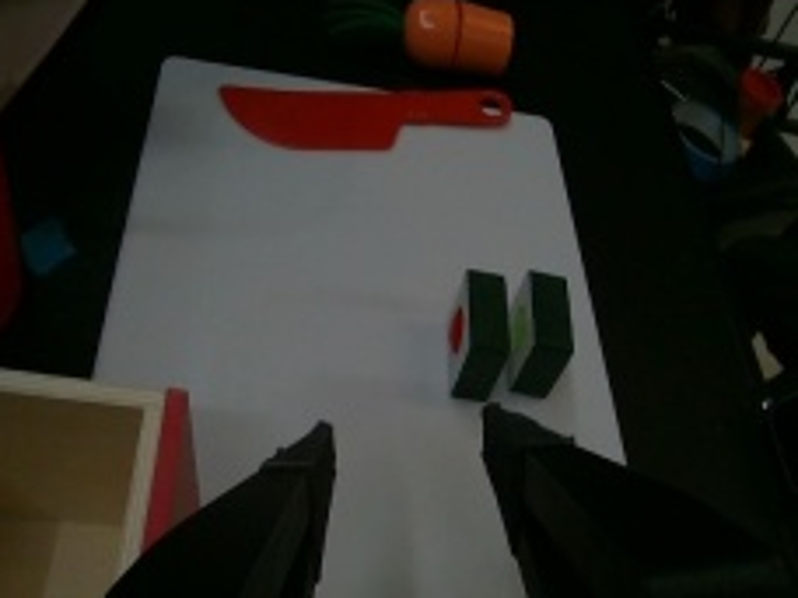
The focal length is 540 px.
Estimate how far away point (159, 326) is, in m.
0.258
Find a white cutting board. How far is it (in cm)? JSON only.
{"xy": [288, 292], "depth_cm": 27.9}
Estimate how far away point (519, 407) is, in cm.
27.7
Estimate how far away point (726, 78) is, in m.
0.750
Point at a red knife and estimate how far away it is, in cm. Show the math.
Position in the image: (309, 120)
Endpoints: (235, 116), (504, 123)
Span in the image = √((504 − 235)² + (123 − 116)²) = 269 px
Physical span ≈ 17.4 cm
Distance from the camera = focal length × physical span / span in the image = 540 × 17.4 / 269 = 34.9 cm
